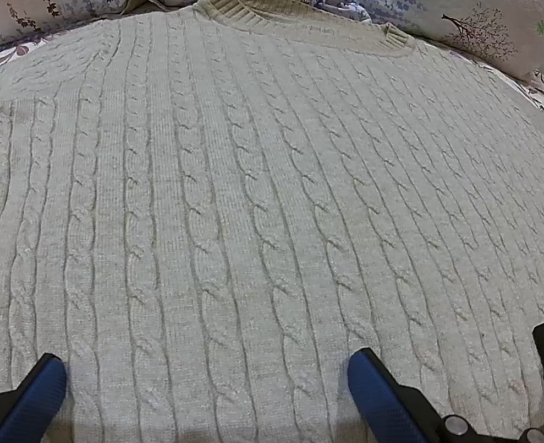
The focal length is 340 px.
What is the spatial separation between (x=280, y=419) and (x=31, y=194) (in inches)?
5.66

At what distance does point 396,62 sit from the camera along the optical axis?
273mm

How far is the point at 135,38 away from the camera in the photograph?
23.9cm

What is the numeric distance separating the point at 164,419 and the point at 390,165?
162 mm

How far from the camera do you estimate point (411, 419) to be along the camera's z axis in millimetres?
70

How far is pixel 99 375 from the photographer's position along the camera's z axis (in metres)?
0.092

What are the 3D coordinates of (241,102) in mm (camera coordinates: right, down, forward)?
(-16, -70, 189)

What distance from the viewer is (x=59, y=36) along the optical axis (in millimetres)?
261

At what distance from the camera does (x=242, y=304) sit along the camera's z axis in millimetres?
116

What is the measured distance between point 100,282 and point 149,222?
1.25 inches

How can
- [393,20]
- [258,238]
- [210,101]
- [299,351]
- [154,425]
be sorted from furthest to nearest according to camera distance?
[393,20]
[210,101]
[258,238]
[299,351]
[154,425]

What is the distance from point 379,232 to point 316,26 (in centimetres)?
25.0

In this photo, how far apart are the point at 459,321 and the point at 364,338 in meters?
0.049

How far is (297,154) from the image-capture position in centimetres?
16.8

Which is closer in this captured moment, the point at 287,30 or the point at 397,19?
the point at 287,30

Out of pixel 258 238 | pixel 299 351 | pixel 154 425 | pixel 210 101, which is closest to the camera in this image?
pixel 154 425

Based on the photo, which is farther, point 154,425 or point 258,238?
point 258,238

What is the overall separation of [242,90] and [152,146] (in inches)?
2.90

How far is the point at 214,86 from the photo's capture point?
0.198 meters

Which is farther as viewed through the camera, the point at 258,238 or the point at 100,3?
the point at 100,3

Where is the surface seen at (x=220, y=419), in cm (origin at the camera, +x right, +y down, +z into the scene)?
(-1.4, 6.2, 9.2)

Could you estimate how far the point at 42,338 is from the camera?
9.4 centimetres

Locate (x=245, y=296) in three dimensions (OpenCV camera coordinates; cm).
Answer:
(-0.9, 2.7, 11.9)
